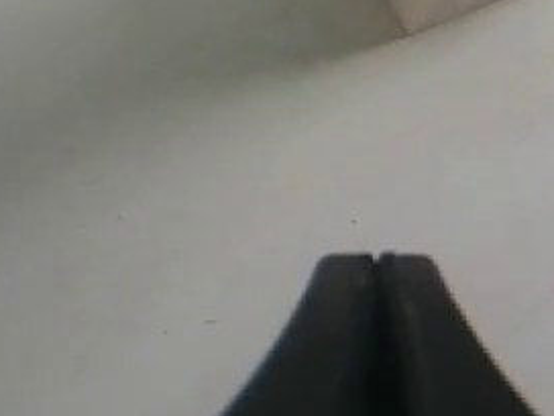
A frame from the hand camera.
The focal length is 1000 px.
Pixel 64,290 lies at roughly 0.403 m from the camera.
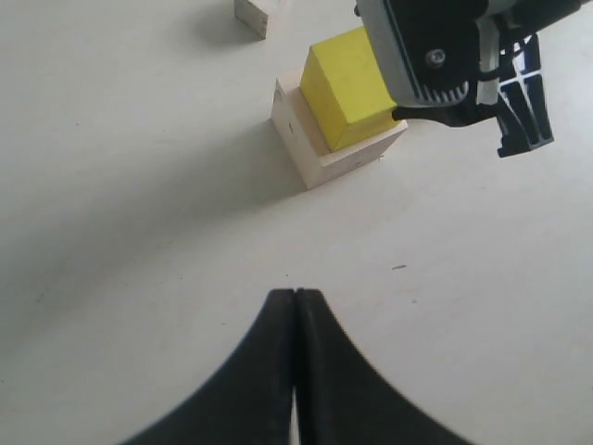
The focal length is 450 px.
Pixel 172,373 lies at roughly 0.377 m from the camera.
